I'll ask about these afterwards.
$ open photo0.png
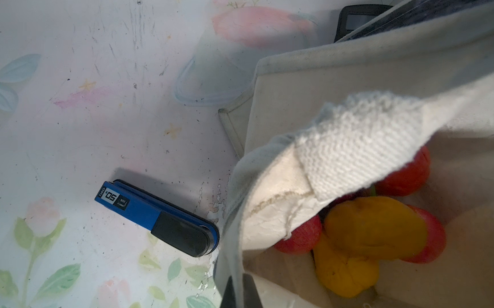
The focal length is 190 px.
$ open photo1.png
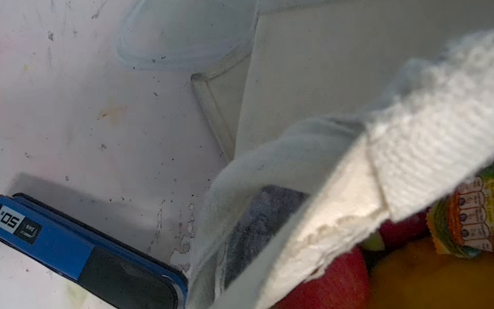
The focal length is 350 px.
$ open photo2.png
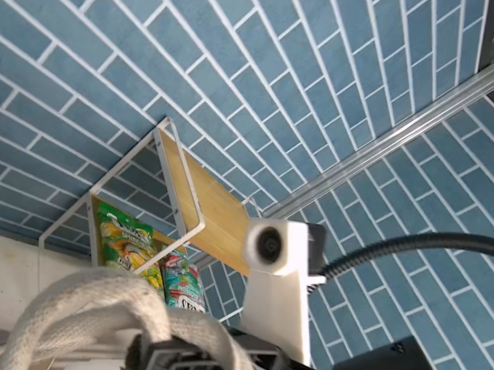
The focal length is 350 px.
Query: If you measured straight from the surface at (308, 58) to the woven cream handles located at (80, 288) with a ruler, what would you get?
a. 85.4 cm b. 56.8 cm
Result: b
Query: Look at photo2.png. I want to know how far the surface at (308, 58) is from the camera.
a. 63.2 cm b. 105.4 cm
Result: a
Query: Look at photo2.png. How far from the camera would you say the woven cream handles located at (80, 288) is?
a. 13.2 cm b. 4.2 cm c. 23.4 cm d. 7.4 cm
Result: a
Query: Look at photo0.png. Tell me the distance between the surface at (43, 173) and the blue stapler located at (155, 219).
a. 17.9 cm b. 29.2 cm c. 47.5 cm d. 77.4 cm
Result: a
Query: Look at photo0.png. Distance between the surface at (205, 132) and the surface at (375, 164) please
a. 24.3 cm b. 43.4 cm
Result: a
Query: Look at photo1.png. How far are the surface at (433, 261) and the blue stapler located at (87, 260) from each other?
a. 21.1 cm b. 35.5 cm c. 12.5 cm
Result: a
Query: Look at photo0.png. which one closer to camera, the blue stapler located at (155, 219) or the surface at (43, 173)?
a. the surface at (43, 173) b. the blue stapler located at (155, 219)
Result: b
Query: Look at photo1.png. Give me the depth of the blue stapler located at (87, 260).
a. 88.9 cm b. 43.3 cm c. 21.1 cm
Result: c
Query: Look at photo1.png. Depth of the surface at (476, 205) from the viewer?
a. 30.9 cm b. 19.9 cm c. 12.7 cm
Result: b
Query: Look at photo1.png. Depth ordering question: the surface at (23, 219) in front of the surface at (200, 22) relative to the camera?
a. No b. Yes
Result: b
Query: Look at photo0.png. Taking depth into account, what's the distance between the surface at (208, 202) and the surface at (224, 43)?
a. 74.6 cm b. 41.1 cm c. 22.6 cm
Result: c
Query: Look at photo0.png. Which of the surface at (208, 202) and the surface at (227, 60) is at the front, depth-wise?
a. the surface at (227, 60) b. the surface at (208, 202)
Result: b
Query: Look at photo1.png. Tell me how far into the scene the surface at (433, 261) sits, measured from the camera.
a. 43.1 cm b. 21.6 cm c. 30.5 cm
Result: b
